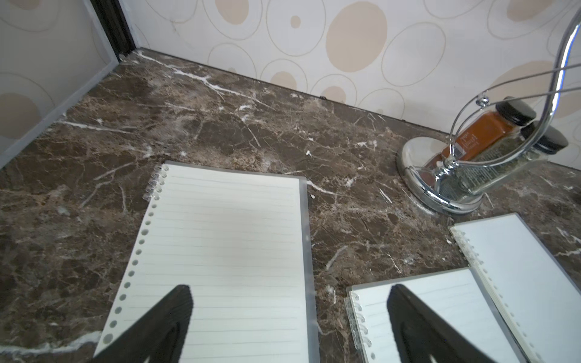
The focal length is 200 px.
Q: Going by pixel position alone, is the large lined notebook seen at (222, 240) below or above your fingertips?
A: above
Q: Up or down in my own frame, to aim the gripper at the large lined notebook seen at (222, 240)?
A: down
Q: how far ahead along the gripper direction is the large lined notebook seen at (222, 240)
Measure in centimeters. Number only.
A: 11.7
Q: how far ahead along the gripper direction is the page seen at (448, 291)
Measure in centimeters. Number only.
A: 10.3
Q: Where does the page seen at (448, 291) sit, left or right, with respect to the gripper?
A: right
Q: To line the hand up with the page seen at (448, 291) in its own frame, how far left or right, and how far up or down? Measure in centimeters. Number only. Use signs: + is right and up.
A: [19.8, -13.9]
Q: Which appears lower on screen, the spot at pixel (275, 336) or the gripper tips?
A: the spot at pixel (275, 336)
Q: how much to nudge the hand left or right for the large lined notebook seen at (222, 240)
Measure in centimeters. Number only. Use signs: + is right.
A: -7.5
